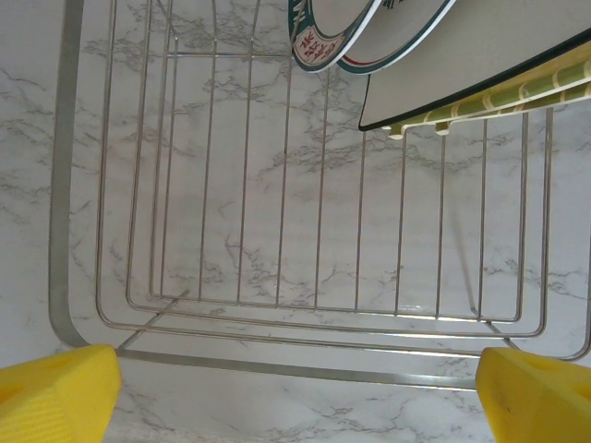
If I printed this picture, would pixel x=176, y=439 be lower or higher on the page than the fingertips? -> Lower.
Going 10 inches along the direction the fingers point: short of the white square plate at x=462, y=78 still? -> No.
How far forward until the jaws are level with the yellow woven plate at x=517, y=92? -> 130 millimeters.
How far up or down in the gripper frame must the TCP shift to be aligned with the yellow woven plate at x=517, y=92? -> 56 millimeters up.
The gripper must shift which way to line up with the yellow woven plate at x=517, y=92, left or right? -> Right.
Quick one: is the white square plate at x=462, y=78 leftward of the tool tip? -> No.
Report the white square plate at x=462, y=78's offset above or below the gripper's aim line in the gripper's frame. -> 62 millimeters up.
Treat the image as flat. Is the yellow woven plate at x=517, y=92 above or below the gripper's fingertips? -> Above.
